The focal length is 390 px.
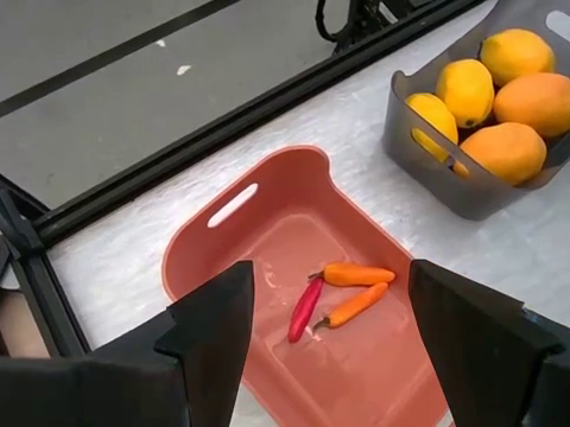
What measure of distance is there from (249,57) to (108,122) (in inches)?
23.42

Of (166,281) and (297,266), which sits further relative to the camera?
(297,266)

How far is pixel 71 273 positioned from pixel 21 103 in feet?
5.003

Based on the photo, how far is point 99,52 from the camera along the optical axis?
1597 millimetres

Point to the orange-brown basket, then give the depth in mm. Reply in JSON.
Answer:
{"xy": [270, 225], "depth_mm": 332}

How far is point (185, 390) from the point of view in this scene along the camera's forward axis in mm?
60

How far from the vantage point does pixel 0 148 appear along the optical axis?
1.445 m

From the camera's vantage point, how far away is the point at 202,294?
0.274 ft

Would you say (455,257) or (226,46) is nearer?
(455,257)

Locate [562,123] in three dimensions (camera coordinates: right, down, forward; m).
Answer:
(0.237, -0.077, 0.320)

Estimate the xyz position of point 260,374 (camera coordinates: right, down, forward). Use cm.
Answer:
(-1.7, 11.1, 26.3)

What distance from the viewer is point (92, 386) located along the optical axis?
38 mm

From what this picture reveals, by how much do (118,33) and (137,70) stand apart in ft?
0.778

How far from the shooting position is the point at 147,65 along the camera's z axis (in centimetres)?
154.9

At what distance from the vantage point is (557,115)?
1.041ft

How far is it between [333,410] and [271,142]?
24.0 centimetres

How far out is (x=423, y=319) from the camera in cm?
9.6

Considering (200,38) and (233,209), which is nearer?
(233,209)
